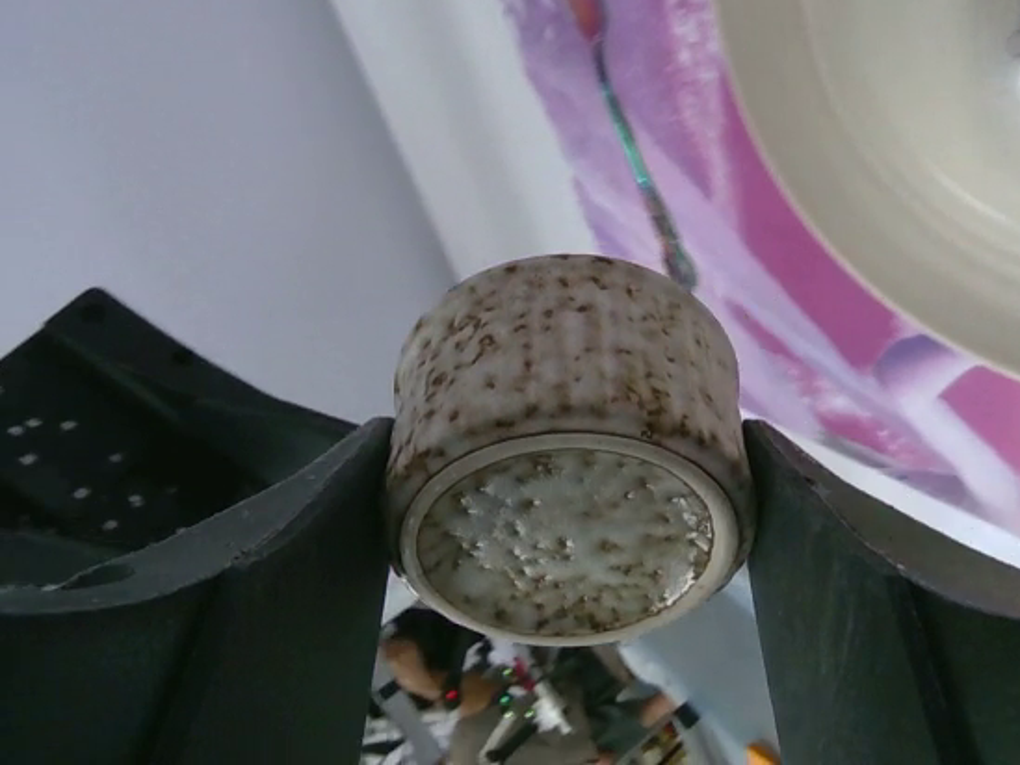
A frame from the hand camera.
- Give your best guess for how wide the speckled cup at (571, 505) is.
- 2 inches
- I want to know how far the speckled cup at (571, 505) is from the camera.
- 5 inches
